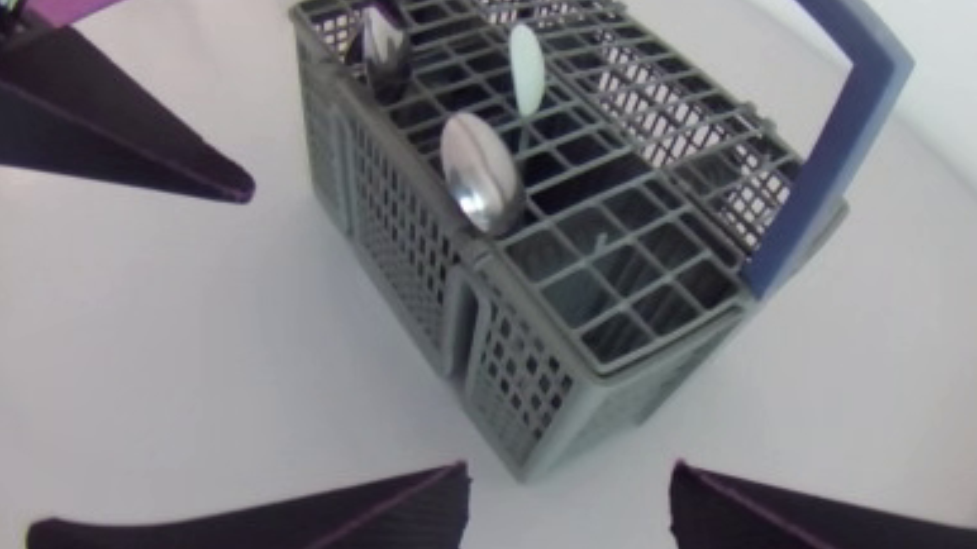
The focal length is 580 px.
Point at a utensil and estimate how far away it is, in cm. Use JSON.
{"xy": [479, 165], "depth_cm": 16.3}
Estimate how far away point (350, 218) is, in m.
0.262
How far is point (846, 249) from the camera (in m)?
0.392
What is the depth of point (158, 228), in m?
0.263
